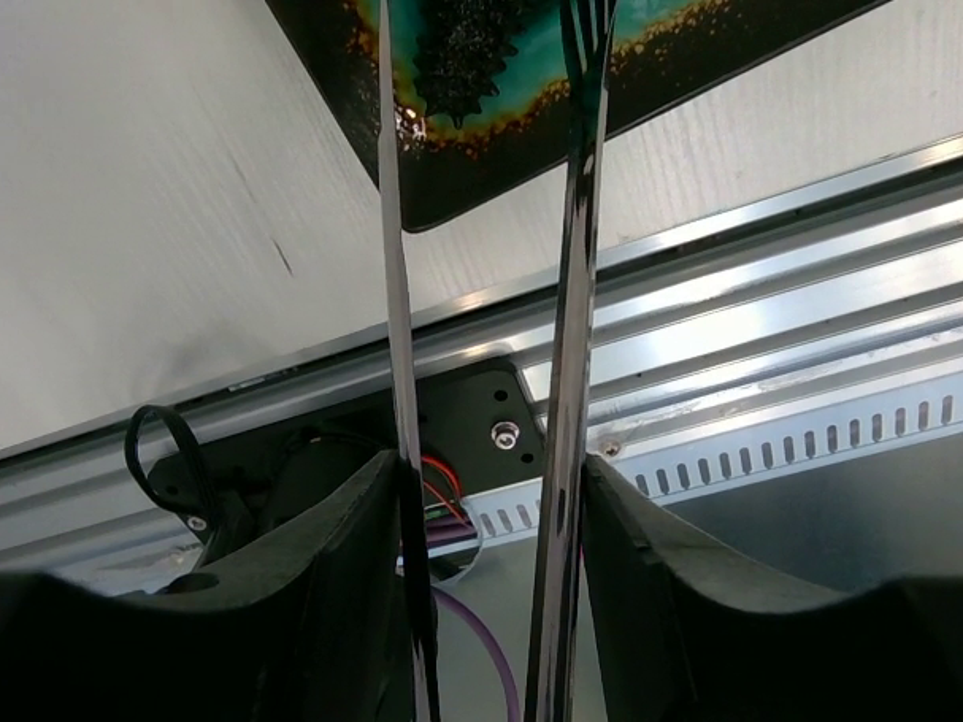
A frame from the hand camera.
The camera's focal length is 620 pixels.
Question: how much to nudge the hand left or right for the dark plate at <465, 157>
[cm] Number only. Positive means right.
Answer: -1.2

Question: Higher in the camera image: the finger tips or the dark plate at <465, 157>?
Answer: the dark plate at <465, 157>

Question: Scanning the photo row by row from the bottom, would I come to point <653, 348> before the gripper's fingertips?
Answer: no

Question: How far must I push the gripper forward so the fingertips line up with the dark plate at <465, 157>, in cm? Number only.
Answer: 11.7

